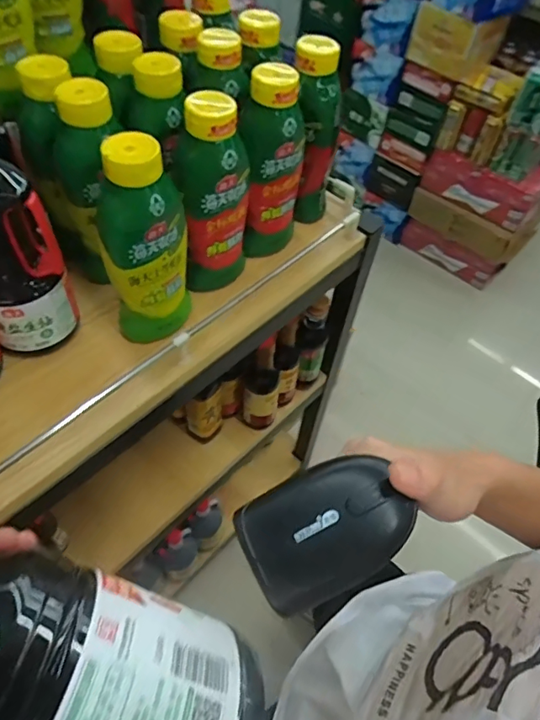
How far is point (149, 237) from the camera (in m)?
0.53
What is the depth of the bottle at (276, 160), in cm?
66.3
